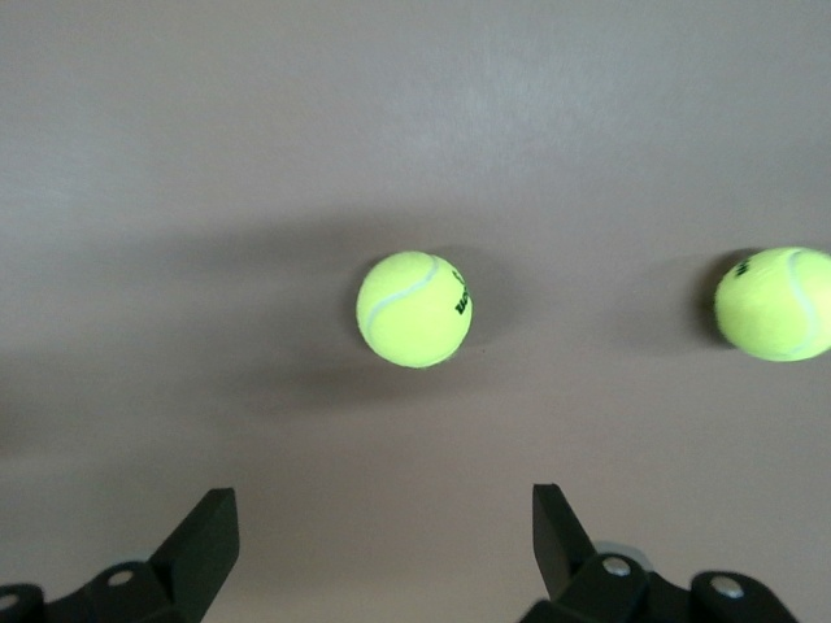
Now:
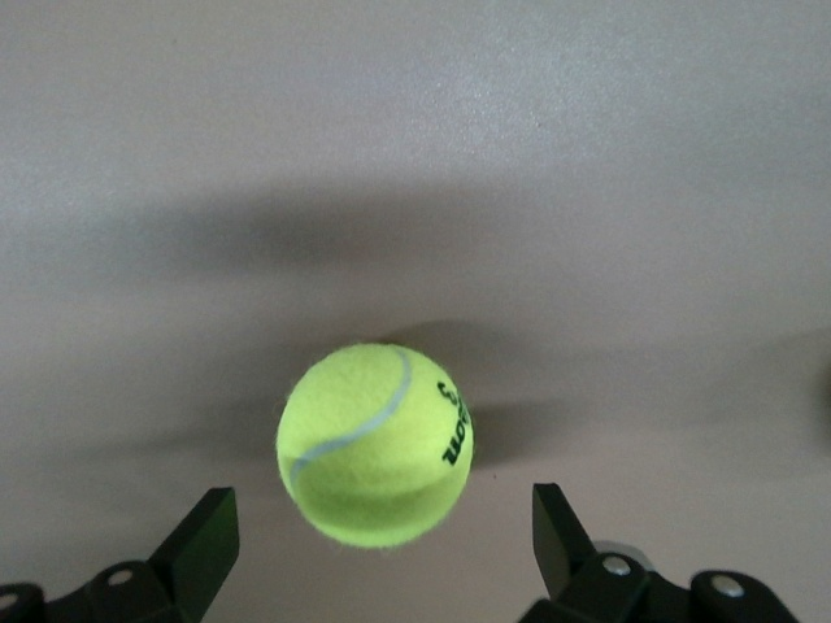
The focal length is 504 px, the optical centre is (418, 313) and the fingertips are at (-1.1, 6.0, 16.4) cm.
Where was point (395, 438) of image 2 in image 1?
[431, 291]
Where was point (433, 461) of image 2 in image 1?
[449, 310]
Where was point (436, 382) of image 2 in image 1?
[452, 270]
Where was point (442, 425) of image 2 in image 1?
[454, 291]
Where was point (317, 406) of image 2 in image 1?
[386, 278]
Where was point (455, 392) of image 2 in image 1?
[462, 278]
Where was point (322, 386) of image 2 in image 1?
[389, 267]
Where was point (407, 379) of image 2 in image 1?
[435, 266]
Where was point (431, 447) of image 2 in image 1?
[450, 298]
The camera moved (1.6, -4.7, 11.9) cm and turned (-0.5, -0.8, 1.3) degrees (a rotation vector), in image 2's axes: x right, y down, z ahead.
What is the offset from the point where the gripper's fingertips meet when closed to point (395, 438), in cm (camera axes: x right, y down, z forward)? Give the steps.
Same point in image 1: (431, 291)
Lens distortion: small
With the camera's turn undone = (431, 291) rotated by (0.5, 0.8, -1.3) degrees = (437, 286)
Shift in y = 286 - 438 = -152 px
Pixels from centre = 286 - 313 = -27 px
Depth = (focal length · move down - pixels from centre · move ahead) / shift = (504 · (-4.7) - (-27) · 11.9) / (-152) = (-2368.8 - (-321.3)) / (-152) = -2047.5 / (-152) = 13.5 cm
Right of the camera = (x - centre x) · depth / focal length = (395 - 418) · 13.5 / 504 = -0.6 cm
Down from the camera = (y - centre y) · depth / focal length = (438 - 313) · 13.5 / 504 = 3.3 cm
From the fingertips = (right, down, depth) - fingertips = (-0.6, 3.3, 13.5) - (-1.1, 6.0, 16.4) = (0.5, -2.7, -2.9) cm
Would closing now pinch that exact spot? no
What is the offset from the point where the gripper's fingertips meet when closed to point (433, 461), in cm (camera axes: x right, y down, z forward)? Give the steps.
Same point in image 1: (449, 310)
Lens distortion: small
With the camera's turn undone = (449, 310) rotated by (0.5, 0.8, -1.3) degrees = (456, 305)
Shift in y = 305 - 461 = -156 px
Pixels from centre = 305 - 313 = -8 px
Depth = (focal length · move down - pixels from centre · move ahead) / shift = (504 · (-4.7) - (-8) · 11.9) / (-156) = (-2368.8 - (-95.2)) / (-156) = -2273.6 / (-156) = 14.6 cm
Right of the camera = (x - centre x) · depth / focal length = (433 - 418) · 14.6 / 504 = 0.4 cm
Down from the camera = (y - centre y) · depth / focal length = (461 - 313) · 14.6 / 504 = 4.3 cm
From the fingertips = (right, down, depth) - fingertips = (0.4, 4.3, 14.6) - (-1.1, 6.0, 16.4) = (1.5, -1.7, -1.8) cm
Would closing now pinch that exact spot? no
